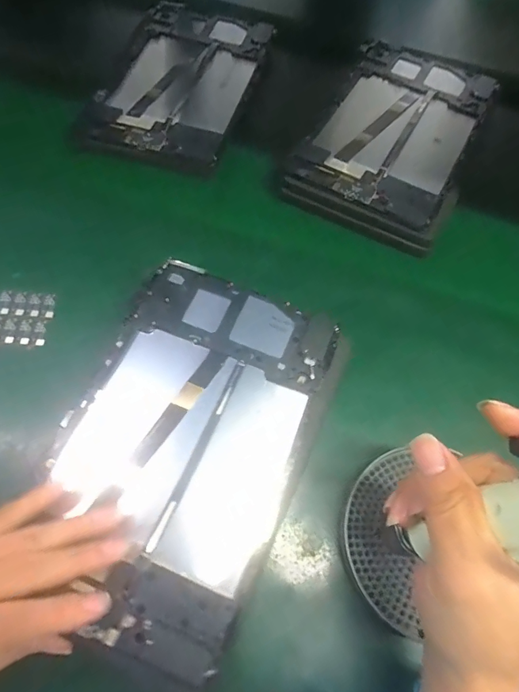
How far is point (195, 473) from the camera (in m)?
0.27
